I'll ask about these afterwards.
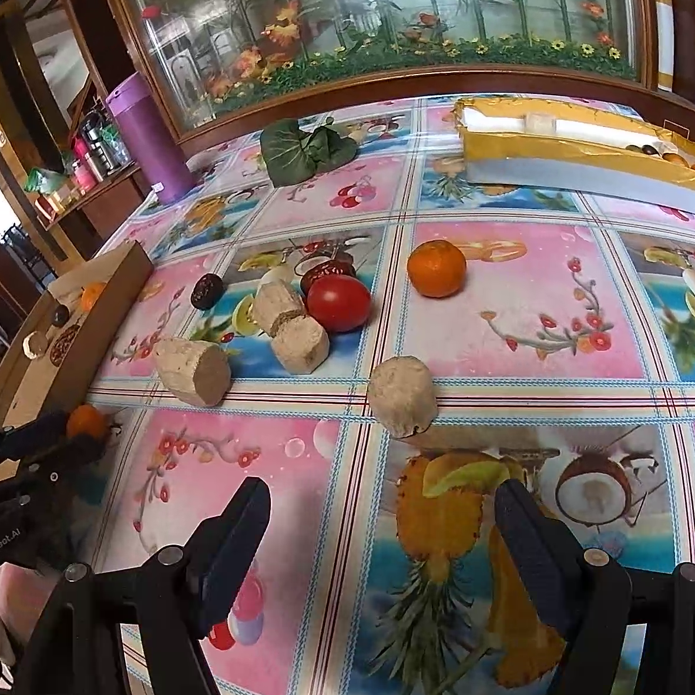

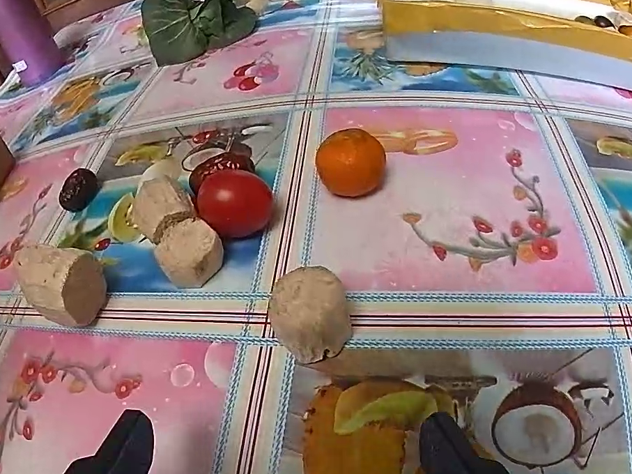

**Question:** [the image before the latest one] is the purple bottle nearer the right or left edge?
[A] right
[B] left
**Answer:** B

